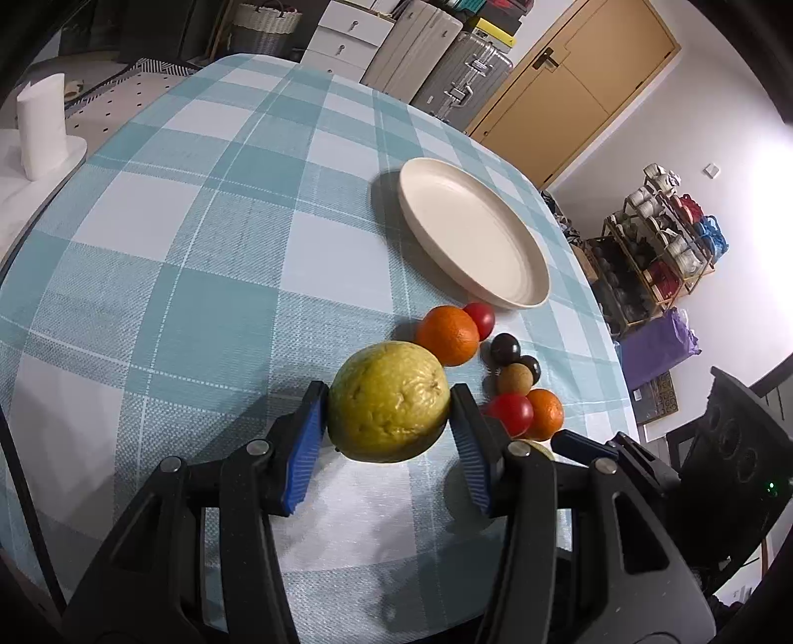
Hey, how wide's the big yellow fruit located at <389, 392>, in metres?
0.042 metres.
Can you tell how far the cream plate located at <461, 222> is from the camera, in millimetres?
306 millimetres.
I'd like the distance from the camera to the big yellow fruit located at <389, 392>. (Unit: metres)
0.096 metres.
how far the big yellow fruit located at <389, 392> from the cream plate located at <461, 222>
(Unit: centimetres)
25.3 centimetres.
